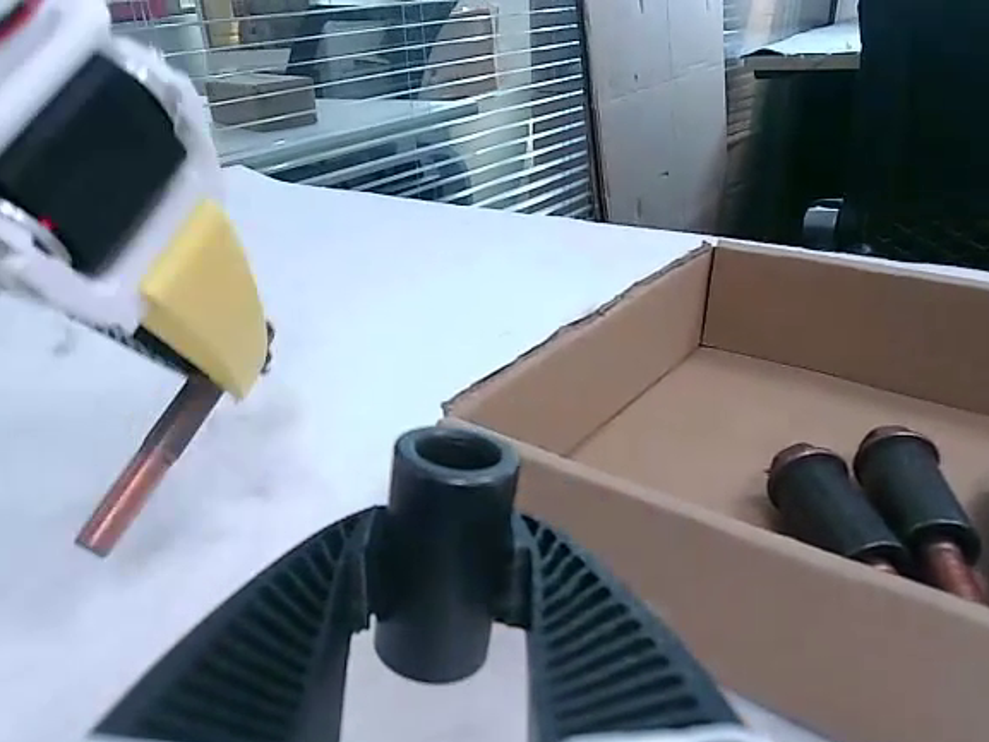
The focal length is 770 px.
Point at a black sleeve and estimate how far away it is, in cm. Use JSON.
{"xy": [449, 549], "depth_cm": 11.2}
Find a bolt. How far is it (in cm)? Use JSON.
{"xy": [149, 472], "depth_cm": 19.0}
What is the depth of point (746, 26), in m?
1.454
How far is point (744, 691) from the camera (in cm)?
16.5
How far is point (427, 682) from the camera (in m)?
0.123
